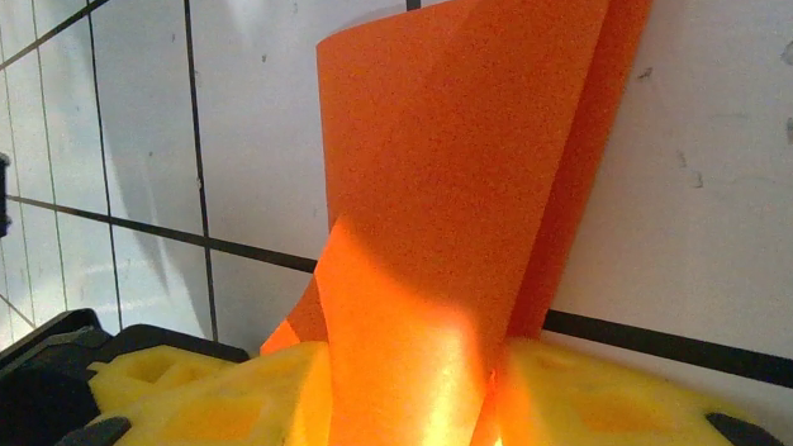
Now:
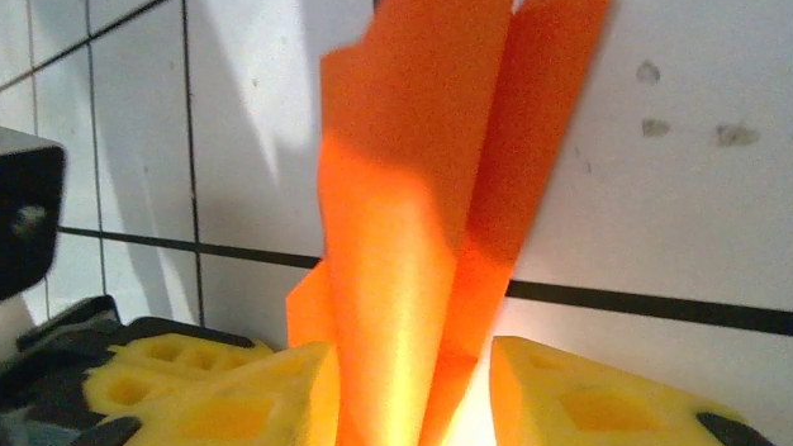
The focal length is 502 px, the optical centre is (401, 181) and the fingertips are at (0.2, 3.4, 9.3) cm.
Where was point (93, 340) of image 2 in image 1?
[74, 356]
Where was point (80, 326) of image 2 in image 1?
[66, 336]
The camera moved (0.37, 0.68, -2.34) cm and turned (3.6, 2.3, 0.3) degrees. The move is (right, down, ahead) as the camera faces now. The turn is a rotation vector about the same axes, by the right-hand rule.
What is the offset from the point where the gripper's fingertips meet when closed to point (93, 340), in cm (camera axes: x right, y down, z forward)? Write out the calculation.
Match in image 1: (74, 356)
Lens distortion: small
With the camera's turn undone = (74, 356) rotated by (-3.6, -2.3, -0.3) degrees = (37, 400)
Disparity in y = 400 - 340 = 60 px
Pixels from centre = 400 - 181 = 219 px
Depth = (focal length * move down - pixels from centre * move ahead) / disparity = (502 * 0.68 - 219 * (-2.34)) / 60 = (341.36 - (-512.46)) / 60 = 853.82 / 60 = 14.2 cm
Right of the camera = (x - centre x) * depth / focal length = (93 - 401) * 14.2 / 502 = -8.7 cm
Down from the camera = (y - centre y) * depth / focal length = (340 - 181) * 14.2 / 502 = 4.5 cm
Offset = (right, down, depth) - fingertips = (-8.7, 4.5, 14.2) - (0.2, 3.4, 9.3) = (-8.9, 1.1, 4.9) cm
Between the fingers? no
